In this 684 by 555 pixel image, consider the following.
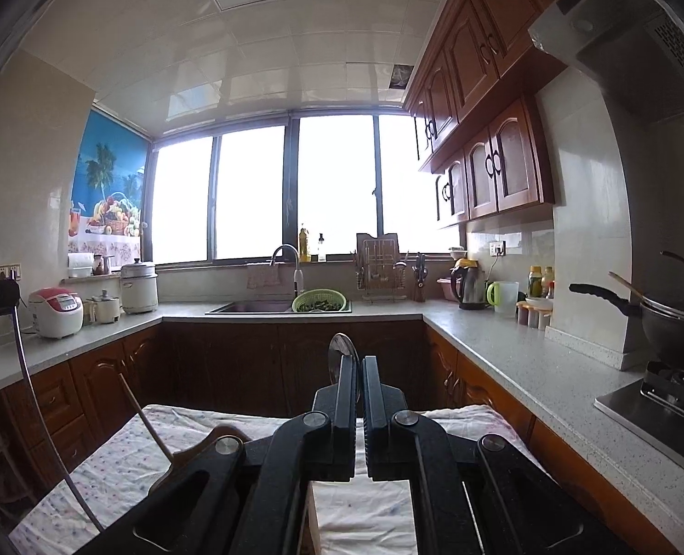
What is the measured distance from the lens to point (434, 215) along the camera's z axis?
202.6 centimetres

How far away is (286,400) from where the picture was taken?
4.571 ft

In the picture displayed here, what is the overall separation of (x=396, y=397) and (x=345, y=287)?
178.1 centimetres

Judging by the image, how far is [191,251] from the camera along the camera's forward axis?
211.4cm

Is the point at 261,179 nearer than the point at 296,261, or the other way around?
the point at 296,261

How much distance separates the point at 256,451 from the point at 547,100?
1.130 m

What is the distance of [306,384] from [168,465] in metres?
1.085

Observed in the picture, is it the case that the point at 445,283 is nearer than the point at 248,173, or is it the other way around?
the point at 445,283

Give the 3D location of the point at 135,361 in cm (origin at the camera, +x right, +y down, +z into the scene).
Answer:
(-103.8, 40.0, 109.4)

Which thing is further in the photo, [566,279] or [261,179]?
[261,179]

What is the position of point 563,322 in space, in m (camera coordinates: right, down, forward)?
(0.705, 0.138, 0.691)

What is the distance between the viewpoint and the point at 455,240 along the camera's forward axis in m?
2.041

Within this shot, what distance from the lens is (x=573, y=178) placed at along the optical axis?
1.991 ft

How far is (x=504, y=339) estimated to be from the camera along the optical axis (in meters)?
0.813

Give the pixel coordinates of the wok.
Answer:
(671, 324)

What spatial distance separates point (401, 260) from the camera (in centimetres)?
193.3

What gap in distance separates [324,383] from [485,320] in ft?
2.761

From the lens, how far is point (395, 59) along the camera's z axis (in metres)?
1.321
